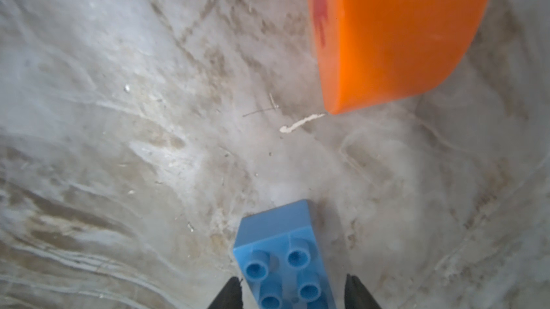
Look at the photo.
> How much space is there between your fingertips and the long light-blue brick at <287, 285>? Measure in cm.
0.8
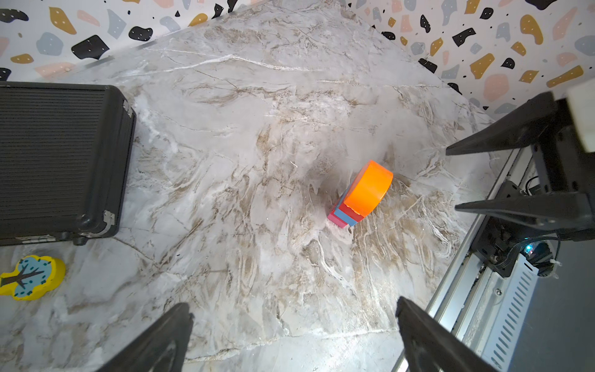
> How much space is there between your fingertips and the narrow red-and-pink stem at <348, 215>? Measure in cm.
19.5
